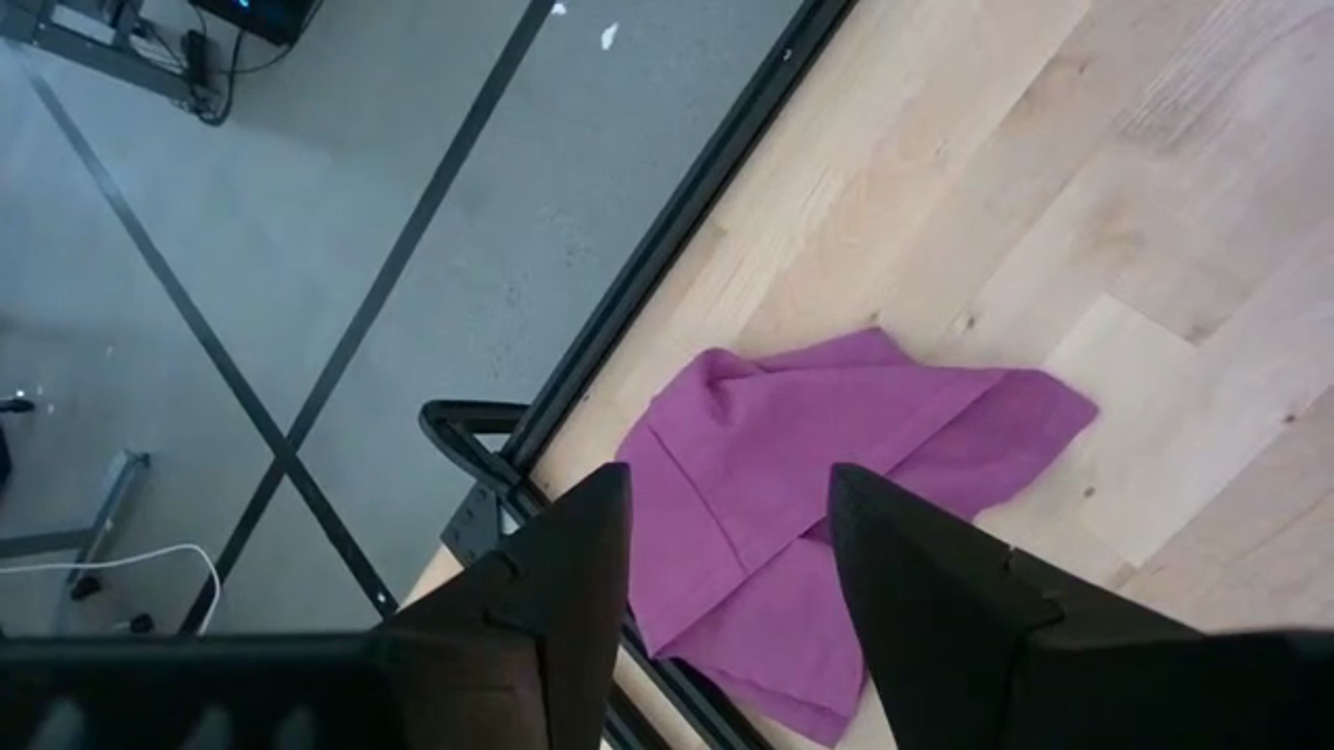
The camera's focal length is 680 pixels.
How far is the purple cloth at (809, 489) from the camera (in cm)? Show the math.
Actual size: about 21.5 cm
Opposite edges: (678, 654), (911, 361)
Apparent size = sqrt((911 - 678)^2 + (654 - 361)^2) = 374 px
Distance from the camera = focal length * actual size / apparent size = 680 * 21.5 / 374 = 39.1 cm
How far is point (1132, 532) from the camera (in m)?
0.32
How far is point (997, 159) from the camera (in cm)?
35.6
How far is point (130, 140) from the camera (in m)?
2.46
